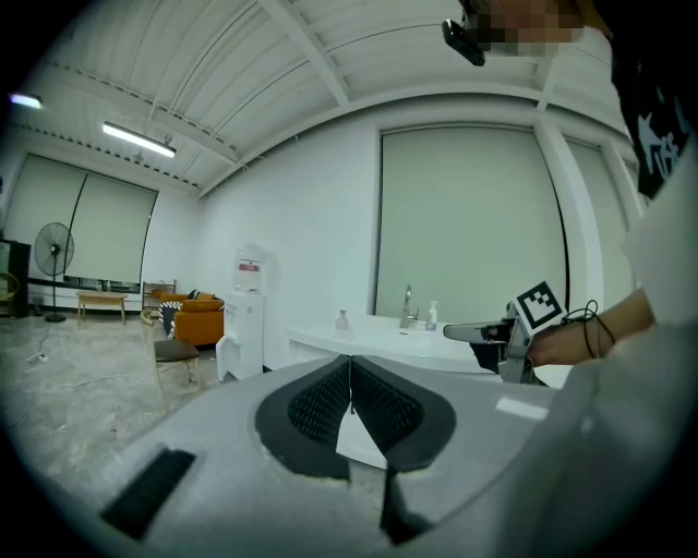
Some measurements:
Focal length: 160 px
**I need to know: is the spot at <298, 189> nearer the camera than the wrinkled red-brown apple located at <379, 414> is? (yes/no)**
No wrinkled red-brown apple in view.

